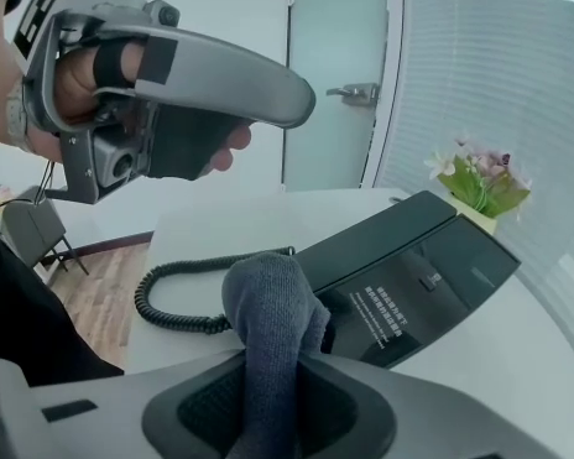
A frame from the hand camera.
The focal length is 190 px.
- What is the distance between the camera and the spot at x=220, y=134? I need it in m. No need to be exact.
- ~0.10 m
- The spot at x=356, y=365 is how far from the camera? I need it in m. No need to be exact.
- ~0.07 m
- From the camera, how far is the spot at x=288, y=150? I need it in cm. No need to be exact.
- ~135 cm
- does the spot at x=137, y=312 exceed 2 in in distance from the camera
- yep
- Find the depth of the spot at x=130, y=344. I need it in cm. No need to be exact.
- ~10 cm
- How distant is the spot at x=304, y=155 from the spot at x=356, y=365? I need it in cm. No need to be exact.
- ~117 cm
